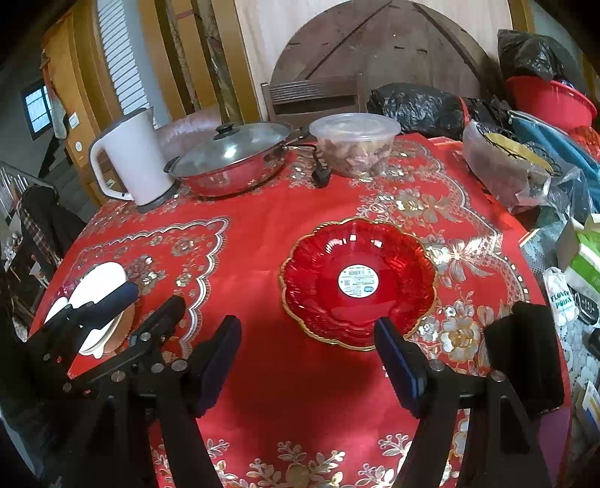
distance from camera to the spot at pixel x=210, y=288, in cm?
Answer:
About 26.6 cm from the camera.
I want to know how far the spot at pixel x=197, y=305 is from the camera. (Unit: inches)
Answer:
It's roughly 9.9 in from the lens.
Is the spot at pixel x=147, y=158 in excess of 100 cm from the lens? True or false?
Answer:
false
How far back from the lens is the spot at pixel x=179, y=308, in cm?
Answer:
The depth is 13.3 cm.
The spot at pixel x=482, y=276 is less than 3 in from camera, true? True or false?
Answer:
false
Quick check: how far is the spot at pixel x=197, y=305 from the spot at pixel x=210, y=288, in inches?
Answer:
Straight line: 1.1 in.
